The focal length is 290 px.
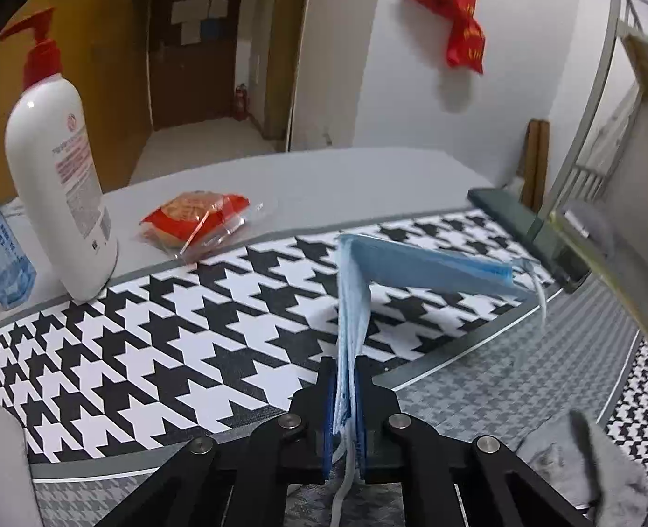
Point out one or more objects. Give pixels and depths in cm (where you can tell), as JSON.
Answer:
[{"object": "white pump bottle", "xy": [56, 171]}, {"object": "red snack packet", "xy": [196, 213], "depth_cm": 18.6}, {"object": "folded blue face mask", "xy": [415, 269], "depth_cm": 12.4}, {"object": "houndstooth cloth", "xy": [201, 320], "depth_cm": 15.2}]

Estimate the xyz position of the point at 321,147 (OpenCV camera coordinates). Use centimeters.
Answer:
(-2.2, -63.4, 147.8)

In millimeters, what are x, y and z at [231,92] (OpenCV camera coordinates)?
(-1152, -2105, 2933)

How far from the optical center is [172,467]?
0.05 m

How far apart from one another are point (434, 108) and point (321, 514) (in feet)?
4.88

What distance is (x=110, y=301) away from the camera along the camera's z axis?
6.04 inches

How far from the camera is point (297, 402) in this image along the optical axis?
86 mm

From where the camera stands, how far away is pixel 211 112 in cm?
300.6

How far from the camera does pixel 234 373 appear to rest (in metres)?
0.13

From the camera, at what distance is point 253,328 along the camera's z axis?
15.2 cm

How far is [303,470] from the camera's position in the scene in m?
0.06

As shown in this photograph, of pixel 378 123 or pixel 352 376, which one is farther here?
pixel 378 123

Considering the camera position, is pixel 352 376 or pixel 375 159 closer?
pixel 352 376

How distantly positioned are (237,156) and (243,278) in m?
2.31

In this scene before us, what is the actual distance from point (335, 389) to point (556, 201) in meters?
1.36

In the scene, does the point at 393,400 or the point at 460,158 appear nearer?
the point at 393,400

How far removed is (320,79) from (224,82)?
2.27m

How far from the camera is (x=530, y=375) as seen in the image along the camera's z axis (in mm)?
137
